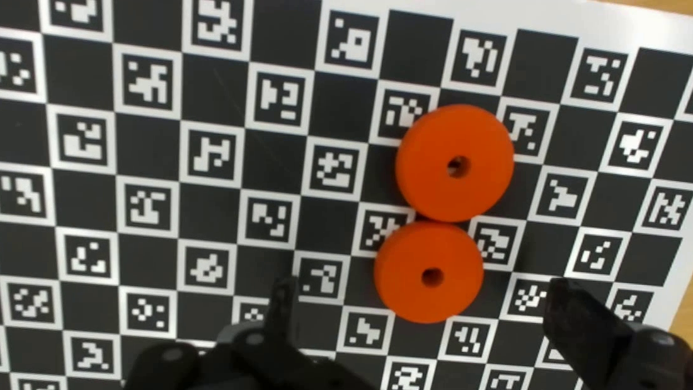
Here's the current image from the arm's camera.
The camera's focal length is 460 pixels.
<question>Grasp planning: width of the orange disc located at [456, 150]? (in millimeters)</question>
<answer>Roughly 37mm</answer>
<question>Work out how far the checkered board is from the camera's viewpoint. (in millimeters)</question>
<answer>Roughly 147mm</answer>
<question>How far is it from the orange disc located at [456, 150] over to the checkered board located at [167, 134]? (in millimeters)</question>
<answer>Roughly 91mm</answer>
